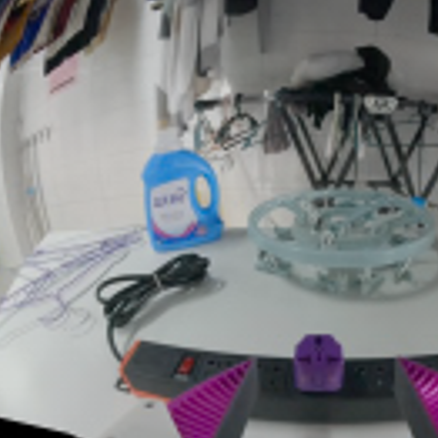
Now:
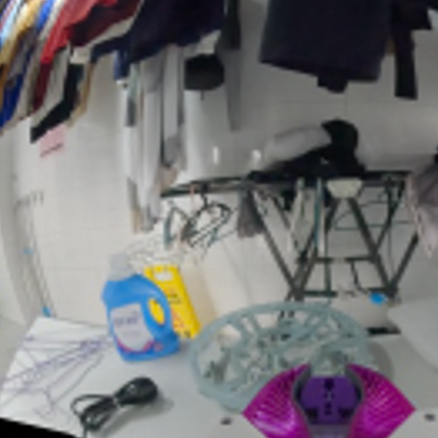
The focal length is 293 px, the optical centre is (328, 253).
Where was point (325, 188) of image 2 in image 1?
[362, 104]
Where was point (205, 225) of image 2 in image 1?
[238, 133]
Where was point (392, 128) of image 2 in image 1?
[419, 64]
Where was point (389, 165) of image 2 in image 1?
[415, 96]
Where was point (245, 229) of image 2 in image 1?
[272, 142]
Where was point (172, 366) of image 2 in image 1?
[216, 250]
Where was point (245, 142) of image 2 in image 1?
[273, 64]
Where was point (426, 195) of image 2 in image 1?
out of view
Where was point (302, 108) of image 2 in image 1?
[332, 37]
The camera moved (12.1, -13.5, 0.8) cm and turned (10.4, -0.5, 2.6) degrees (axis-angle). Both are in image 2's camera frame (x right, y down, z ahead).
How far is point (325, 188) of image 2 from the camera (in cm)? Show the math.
In image 1: (362, 104)
Lens distortion: too large to triangulate
Estimated depth ≈ 104.1 cm
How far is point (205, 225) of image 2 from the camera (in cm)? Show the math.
In image 1: (238, 133)
Lens distortion: too large to triangulate
Estimated depth ≈ 100.9 cm
